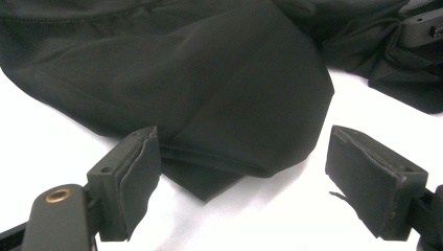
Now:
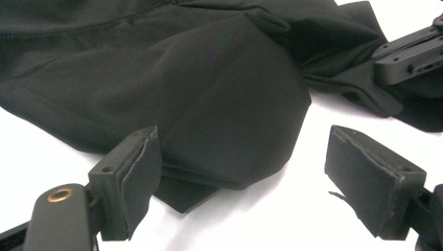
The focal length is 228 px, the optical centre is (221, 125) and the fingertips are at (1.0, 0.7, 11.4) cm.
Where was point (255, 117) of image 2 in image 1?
[280, 104]
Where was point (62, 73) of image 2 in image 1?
[81, 59]
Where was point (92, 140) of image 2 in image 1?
[113, 124]
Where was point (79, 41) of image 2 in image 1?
[99, 28]
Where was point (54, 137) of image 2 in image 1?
[73, 121]
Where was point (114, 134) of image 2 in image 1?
[136, 118]
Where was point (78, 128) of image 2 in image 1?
[99, 111]
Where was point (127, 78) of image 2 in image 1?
[148, 64]
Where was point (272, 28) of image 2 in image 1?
[297, 13]
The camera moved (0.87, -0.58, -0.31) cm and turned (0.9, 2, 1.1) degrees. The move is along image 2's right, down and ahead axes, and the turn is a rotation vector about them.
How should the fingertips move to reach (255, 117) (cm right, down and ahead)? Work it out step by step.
Same point in image 1: (280, 104)
Lens distortion: small
With the camera's turn undone = (280, 104) rotated by (-0.9, -2, -1.1) degrees = (271, 107)
Disparity in x = 271 - 255 = 16 px
Pixels from centre = 271 - 221 = 50 px
Depth = (focal length · move right - pixels from centre · move ahead) / disparity = (228 · 0.87 - 50 · (-0.31)) / 16 = (198.36 - (-15.5)) / 16 = 213.86 / 16 = 13.4 cm
Right of the camera = (x - centre x) · depth / focal length = (255 - 221) · 13.4 / 228 = 2.0 cm
Down from the camera = (y - centre y) · depth / focal length = (117 - 125) · 13.4 / 228 = -0.5 cm
From the fingertips = (right, down, depth) - fingertips = (2.0, -0.5, 13.4) - (1.0, 0.7, 11.4) = (1.0, -1.2, 2.0) cm
Would the fingertips close on that exact spot? no
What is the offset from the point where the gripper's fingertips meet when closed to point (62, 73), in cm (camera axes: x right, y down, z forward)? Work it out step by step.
Same point in image 1: (81, 59)
Lens distortion: small
With the camera's turn undone = (81, 59) rotated by (-0.9, -2, -1.1) degrees = (69, 64)
Disparity in y = 64 - 73 = -9 px, too small to triangulate
Depth ≈ 15.8 cm
Right of the camera ≈ -11.2 cm
Down from the camera ≈ -3.7 cm
From the fingertips = (right, down, depth) - fingertips = (-11.2, -3.7, 15.8) - (1.0, 0.7, 11.4) = (-12.2, -4.4, 4.4) cm
Would the fingertips close on that exact spot? no
